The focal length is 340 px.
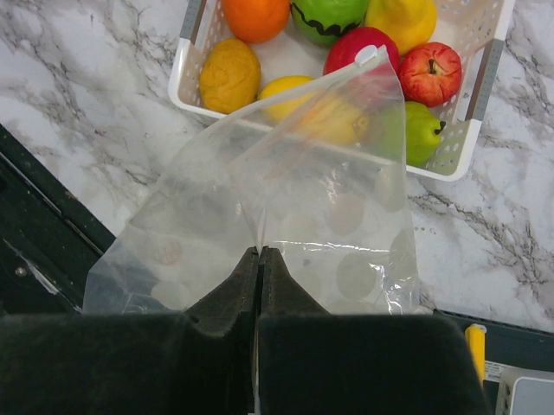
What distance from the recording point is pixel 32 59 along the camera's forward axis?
40.1 centimetres

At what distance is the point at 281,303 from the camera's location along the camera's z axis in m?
0.08

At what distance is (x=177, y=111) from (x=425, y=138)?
27.7 centimetres

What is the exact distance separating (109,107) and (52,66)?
85 millimetres

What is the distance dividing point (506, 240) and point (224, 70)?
0.38 metres

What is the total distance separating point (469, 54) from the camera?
0.35 metres

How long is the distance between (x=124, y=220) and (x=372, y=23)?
1.169 ft

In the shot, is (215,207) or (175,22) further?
(175,22)

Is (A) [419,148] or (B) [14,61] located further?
(B) [14,61]

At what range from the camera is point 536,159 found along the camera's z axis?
1.330 feet

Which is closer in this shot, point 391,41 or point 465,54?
point 391,41

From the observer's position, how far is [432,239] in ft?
1.33

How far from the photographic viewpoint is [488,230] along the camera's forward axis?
0.41 m

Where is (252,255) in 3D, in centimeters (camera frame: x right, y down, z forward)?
(-1.0, 1.7, 13.0)

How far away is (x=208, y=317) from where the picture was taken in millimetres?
75

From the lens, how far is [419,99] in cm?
35.5

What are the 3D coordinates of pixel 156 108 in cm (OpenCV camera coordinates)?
(-14.7, -12.1, 40.2)

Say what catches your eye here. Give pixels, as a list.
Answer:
- zip-top bag (294, 181)
